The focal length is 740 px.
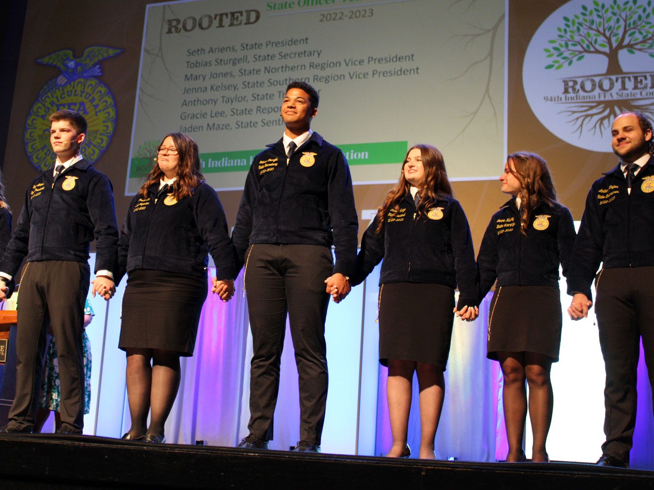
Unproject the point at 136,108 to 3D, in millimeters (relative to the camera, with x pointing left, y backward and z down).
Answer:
(1515, -5879, -1088)

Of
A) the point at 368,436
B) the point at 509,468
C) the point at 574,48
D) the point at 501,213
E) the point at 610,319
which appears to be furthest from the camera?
the point at 574,48

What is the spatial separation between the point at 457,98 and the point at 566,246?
2.31m

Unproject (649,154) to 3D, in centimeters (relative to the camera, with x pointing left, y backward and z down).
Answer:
(-121, -281, -34)

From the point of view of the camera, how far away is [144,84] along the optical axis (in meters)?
5.92

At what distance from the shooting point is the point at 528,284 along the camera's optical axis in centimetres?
292

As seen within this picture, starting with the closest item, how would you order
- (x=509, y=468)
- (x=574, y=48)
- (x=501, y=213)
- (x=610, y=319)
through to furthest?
(x=509, y=468), (x=610, y=319), (x=501, y=213), (x=574, y=48)

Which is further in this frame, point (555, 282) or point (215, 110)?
point (215, 110)

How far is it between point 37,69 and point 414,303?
4844 mm

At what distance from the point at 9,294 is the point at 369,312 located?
6.94 ft

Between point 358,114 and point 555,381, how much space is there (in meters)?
2.26

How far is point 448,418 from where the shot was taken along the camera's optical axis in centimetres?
430

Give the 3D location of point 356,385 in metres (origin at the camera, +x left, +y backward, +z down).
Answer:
(-0.17, -4.36, 0.83)

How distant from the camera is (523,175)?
10.3ft

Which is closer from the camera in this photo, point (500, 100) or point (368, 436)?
point (368, 436)

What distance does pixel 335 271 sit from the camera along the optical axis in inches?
106

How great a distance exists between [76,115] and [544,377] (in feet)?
7.36

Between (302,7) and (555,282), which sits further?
(302,7)

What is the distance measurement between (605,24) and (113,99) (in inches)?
148

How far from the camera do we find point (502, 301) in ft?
9.70

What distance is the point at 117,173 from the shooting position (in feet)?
19.2

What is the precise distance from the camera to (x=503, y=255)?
3034 mm

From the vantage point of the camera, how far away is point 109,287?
287 centimetres
